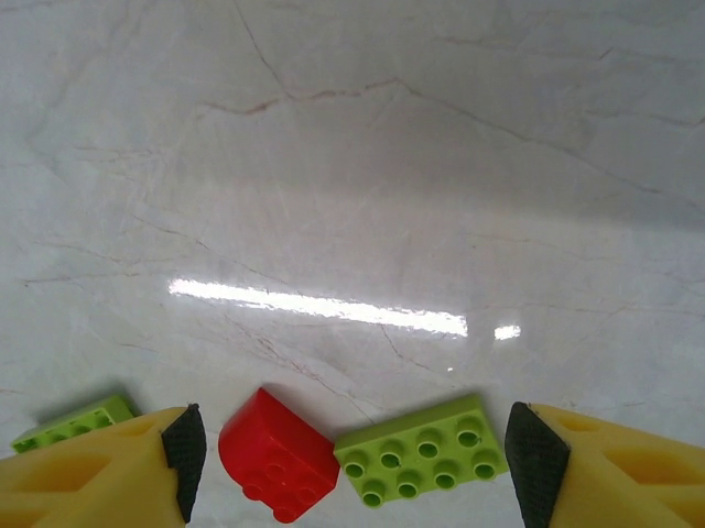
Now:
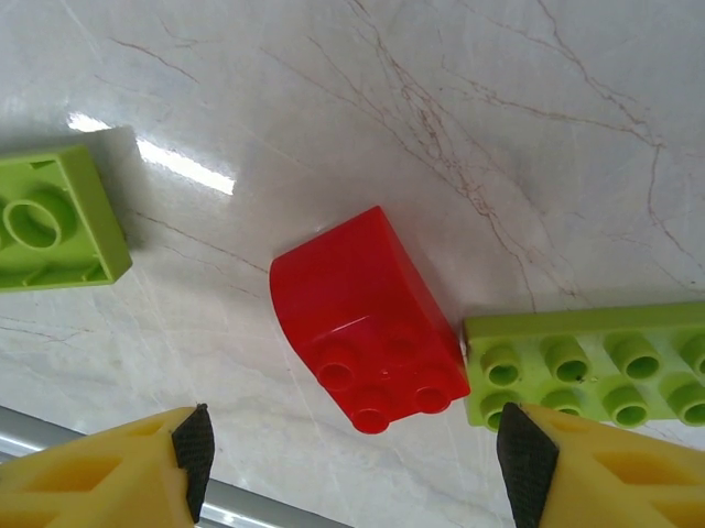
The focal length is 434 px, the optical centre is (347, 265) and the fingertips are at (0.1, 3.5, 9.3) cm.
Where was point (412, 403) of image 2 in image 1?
[301, 501]
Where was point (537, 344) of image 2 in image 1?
[378, 445]
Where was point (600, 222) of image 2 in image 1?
[377, 368]
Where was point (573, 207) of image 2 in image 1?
[358, 364]
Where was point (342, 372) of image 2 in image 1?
[256, 489]
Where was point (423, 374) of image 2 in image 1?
[300, 482]
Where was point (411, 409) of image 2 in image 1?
[301, 505]
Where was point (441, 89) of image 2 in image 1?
[262, 328]
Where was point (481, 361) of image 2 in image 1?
[342, 464]
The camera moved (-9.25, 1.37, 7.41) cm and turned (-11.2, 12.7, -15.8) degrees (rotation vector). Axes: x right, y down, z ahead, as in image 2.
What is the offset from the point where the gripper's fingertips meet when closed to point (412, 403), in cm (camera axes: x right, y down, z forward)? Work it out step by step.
In image 1: (301, 501)
Lens distortion: small
Without the rotation = (301, 501) rotated by (11.2, -12.7, 15.8) degrees = (157, 379)
Parallax in x = 157 − 412 = -255 px
Pixels from centre = 157 − 347 = -190 px
Depth = (focal length × move right − pixels from centre × move ahead) ÷ parallax = (434 × (-9.25) − (-190) × 7.41) ÷ (-255) = (-4014.5 − (-1407.9)) ÷ (-255) = -2606.6 ÷ (-255) = 10.2 cm
Right of the camera = (x − centre x) × depth ÷ focal length = (412 − 347) × 10.2 ÷ 434 = 1.5 cm
Down from the camera = (y − centre y) × depth ÷ focal length = (403 − 265) × 10.2 ÷ 434 = 3.2 cm
From the fingertips = (right, down, depth) − fingertips = (1.5, 3.2, 10.2) − (0.1, 3.5, 9.3) = (1.4, -0.3, 0.9) cm
Is that point where the fingertips would close? maybe
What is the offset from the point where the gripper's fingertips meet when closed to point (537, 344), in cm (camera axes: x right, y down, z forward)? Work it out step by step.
In image 1: (378, 445)
Lens distortion: small
Without the rotation = (378, 445) rotated by (11.2, -12.7, 15.8) degrees = (246, 344)
Parallax in x = 246 − 537 = -291 px
Pixels from centre = 246 − 347 = -101 px
Depth = (focal length × move right − pixels from centre × move ahead) ÷ parallax = (434 × (-9.25) − (-101) × 7.41) ÷ (-291) = (-4014.5 − (-748.41)) ÷ (-291) = -3266.09 ÷ (-291) = 11.2 cm
Right of the camera = (x − centre x) × depth ÷ focal length = (537 − 347) × 11.2 ÷ 434 = 4.9 cm
Down from the camera = (y − centre y) × depth ÷ focal length = (344 − 265) × 11.2 ÷ 434 = 2.0 cm
From the fingertips = (right, down, depth) − fingertips = (4.9, 2.0, 11.2) − (0.1, 3.5, 9.3) = (4.8, -1.5, 1.9) cm
Is that point where the fingertips would close? no
